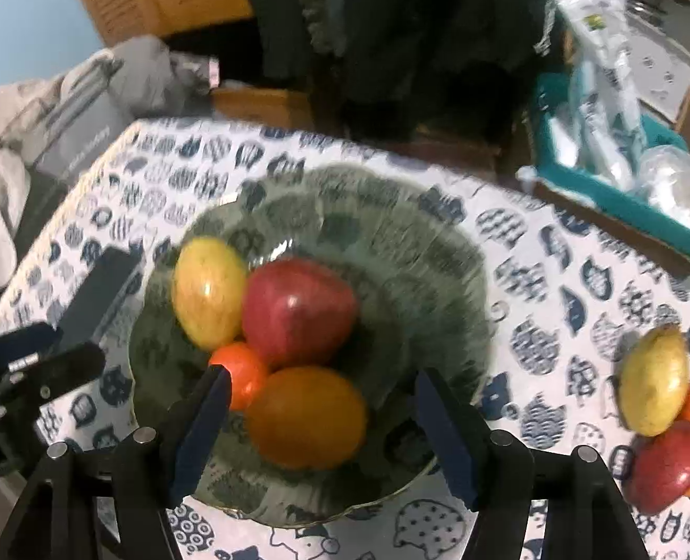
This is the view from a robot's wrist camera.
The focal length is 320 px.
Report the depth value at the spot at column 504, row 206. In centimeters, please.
24.0 cm.

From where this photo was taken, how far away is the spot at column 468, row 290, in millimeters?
193 mm.

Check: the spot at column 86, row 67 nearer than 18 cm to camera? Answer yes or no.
No.

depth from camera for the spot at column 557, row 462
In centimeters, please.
6.5 cm.

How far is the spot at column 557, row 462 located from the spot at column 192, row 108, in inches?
36.6 in.

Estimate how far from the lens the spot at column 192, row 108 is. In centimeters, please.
69.8 cm.

